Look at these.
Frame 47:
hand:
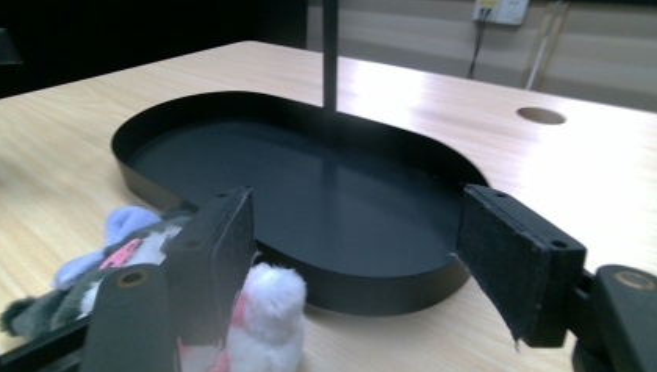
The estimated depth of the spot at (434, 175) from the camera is 26.4 centimeters.
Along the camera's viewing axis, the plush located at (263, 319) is 12.6 centimeters out.
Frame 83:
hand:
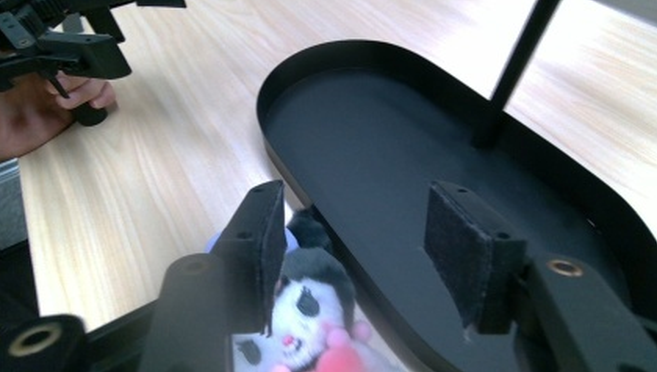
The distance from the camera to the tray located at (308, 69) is 31.0 centimeters.
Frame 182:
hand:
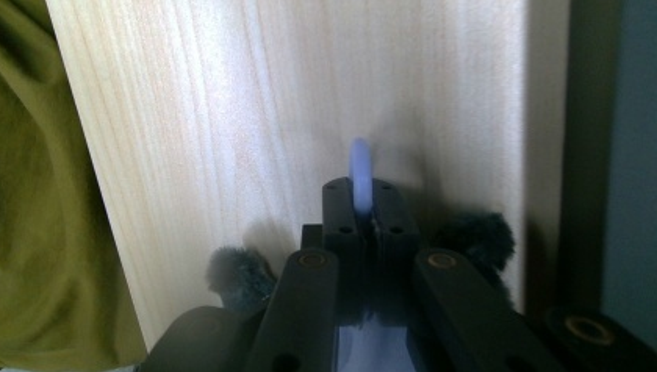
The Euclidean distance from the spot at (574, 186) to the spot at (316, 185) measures 7.3 centimeters.
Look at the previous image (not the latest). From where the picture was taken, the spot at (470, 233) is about 7.5 centimeters away.
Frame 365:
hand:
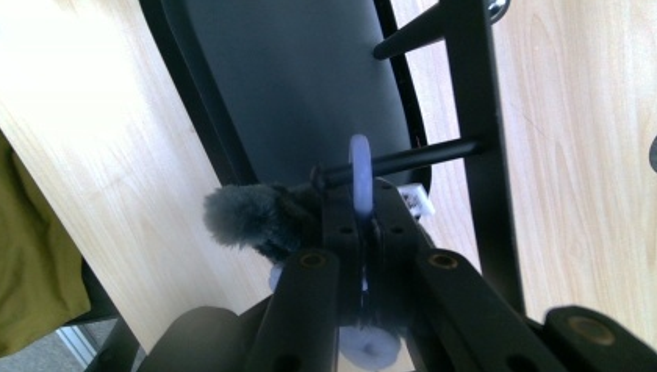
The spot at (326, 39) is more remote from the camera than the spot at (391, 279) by 16.7 centimeters.
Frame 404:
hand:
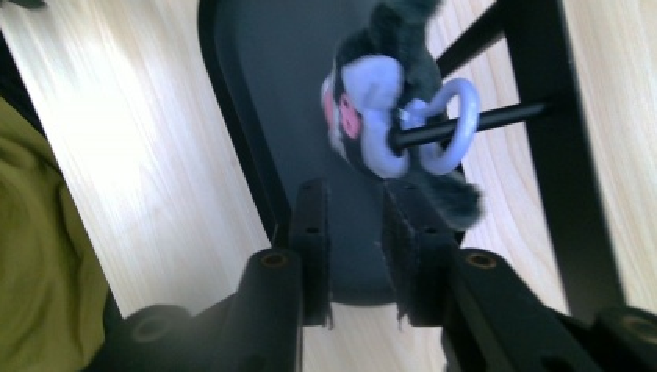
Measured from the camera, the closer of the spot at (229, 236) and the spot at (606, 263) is the spot at (606, 263).
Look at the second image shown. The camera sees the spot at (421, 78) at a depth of 29.1 centimeters.
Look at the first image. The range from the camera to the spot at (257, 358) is 12.5 centimeters.
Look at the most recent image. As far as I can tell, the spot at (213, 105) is 28.2 centimeters from the camera.
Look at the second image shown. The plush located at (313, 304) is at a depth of 15.0 centimeters.
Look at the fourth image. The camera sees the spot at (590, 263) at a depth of 30.6 centimeters.
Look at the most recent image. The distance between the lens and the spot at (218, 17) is 26.9 centimeters.
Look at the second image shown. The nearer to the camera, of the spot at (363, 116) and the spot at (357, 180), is the spot at (357, 180).
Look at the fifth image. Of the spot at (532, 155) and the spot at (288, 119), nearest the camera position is the spot at (532, 155).
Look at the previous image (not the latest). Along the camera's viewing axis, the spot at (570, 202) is 28.8 centimeters out.
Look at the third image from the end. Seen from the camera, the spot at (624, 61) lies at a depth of 7.9 centimeters.
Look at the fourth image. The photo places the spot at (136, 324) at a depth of 33.8 centimeters.
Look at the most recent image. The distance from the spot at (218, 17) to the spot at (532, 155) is 25.7 centimeters.
